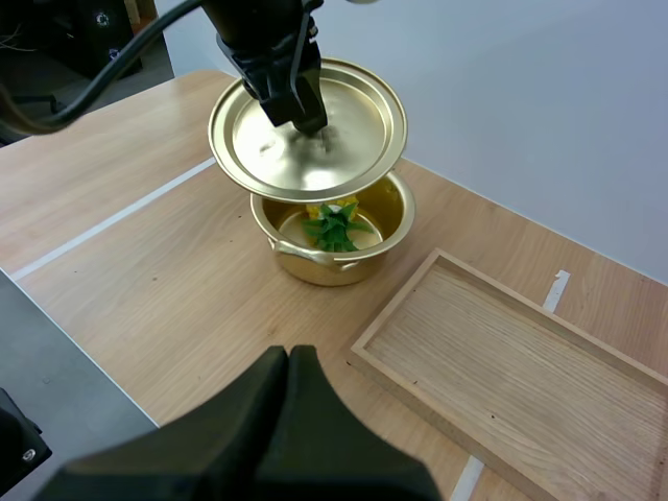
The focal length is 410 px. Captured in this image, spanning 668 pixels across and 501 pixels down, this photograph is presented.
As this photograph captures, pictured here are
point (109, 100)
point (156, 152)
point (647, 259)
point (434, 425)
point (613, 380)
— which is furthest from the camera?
point (109, 100)

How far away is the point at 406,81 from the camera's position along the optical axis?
512mm

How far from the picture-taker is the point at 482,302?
41.4cm

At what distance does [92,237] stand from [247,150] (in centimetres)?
22.7

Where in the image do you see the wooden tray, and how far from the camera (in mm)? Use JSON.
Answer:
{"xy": [501, 366], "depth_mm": 368}

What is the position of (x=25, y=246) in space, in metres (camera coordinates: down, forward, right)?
(-0.008, 0.428, -0.334)

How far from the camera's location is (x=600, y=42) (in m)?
0.367

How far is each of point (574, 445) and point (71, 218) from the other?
552 millimetres

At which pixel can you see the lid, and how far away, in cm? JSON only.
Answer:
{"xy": [355, 132], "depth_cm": 36.0}

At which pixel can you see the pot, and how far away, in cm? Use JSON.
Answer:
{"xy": [336, 263], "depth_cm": 35.9}

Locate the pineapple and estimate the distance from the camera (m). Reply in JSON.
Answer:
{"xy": [333, 224], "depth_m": 0.407}

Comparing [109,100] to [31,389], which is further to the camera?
[109,100]

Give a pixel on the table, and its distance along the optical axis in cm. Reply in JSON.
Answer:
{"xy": [158, 261], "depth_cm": 42.9}

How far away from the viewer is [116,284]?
40.6cm

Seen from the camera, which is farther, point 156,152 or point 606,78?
point 156,152

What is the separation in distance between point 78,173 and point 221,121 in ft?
0.913

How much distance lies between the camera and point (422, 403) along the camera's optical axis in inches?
12.93

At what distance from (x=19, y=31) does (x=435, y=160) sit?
9.138ft

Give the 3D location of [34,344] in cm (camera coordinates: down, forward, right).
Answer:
(25.5, 112.2, -85.1)

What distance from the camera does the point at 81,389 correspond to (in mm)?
1051

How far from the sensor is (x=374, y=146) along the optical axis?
0.353 m

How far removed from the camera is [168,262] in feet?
1.407
